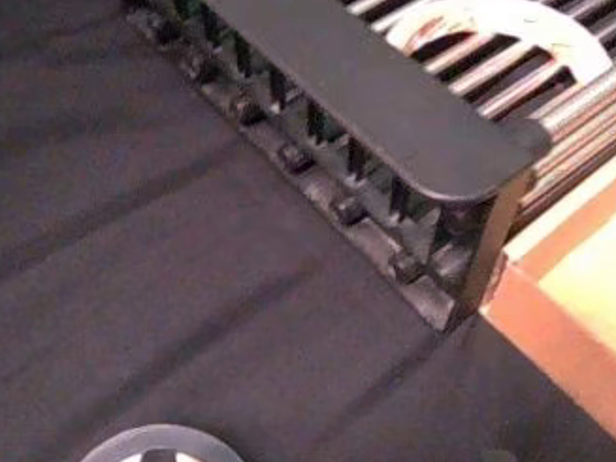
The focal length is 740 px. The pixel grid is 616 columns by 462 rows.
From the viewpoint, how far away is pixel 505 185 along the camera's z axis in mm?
185

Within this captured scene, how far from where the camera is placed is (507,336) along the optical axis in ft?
0.839

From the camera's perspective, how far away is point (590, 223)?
26.5cm

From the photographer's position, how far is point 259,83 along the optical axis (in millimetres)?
301

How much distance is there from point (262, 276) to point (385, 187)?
0.184ft

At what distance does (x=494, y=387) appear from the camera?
0.806ft

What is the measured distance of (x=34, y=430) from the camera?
0.240 m

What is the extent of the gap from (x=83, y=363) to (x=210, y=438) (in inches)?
2.57

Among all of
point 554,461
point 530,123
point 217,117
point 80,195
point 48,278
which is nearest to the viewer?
point 530,123

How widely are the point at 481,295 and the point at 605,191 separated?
0.054 m

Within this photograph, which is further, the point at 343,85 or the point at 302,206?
the point at 302,206

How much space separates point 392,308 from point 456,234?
0.059 metres

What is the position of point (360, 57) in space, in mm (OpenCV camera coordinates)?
(15, -49, 211)

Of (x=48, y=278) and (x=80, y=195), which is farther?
(x=80, y=195)

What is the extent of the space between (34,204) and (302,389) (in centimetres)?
13.3

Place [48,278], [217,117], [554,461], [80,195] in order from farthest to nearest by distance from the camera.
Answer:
1. [217,117]
2. [80,195]
3. [48,278]
4. [554,461]

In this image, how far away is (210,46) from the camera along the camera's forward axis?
317 mm

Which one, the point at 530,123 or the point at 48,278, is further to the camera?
the point at 48,278

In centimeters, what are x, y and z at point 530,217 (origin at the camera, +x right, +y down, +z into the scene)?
(7.1, -0.4, 23.9)

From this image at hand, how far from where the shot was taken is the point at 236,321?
262mm

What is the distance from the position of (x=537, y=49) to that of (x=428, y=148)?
6.25 inches

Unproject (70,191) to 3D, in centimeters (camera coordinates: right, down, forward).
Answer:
(-9.5, -1.6, 29.8)

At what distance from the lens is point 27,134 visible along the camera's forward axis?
0.315 metres
